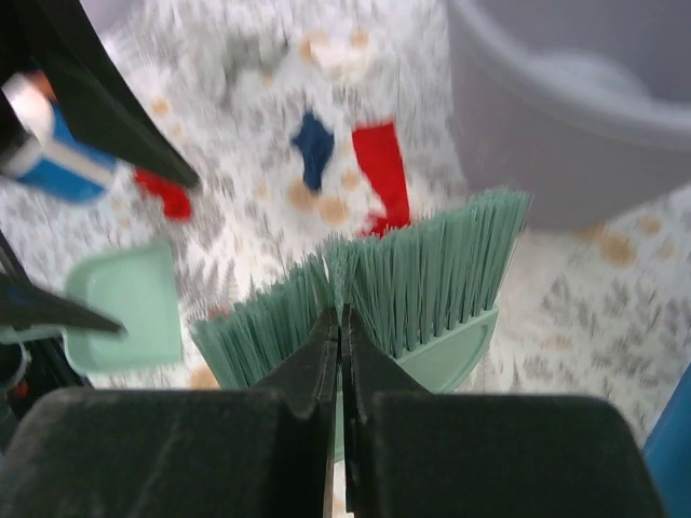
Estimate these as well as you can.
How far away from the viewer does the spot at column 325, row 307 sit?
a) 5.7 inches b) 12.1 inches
a
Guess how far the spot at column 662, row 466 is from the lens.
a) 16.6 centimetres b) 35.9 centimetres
b
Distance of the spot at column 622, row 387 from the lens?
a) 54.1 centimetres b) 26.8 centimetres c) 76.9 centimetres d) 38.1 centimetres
d
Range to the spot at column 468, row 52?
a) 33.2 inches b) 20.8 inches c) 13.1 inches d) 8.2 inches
d
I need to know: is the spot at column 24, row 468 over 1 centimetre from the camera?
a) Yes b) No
a
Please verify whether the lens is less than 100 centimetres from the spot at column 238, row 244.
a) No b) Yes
b
